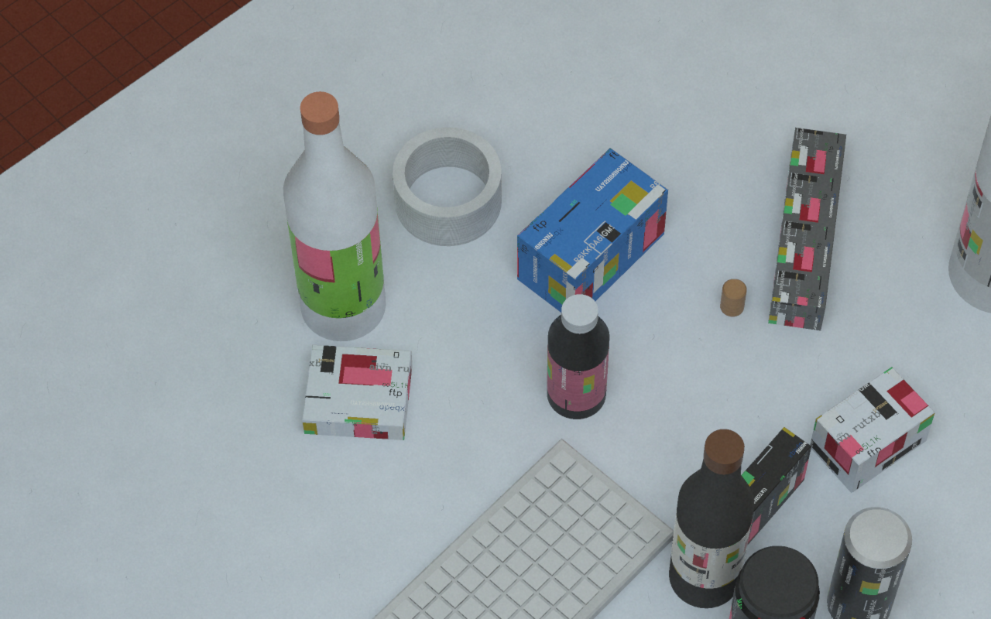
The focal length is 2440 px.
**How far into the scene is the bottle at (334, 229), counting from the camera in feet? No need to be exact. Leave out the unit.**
7

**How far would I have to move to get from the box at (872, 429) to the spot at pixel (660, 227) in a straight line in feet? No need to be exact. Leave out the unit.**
1

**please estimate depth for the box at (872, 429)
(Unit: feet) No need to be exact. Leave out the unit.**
7

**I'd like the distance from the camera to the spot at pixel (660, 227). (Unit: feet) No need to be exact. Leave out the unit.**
7

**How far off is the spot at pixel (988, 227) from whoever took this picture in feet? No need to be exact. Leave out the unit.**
7

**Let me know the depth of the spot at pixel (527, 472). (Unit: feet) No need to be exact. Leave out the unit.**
7

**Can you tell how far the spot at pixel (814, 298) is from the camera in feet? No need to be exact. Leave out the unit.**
7

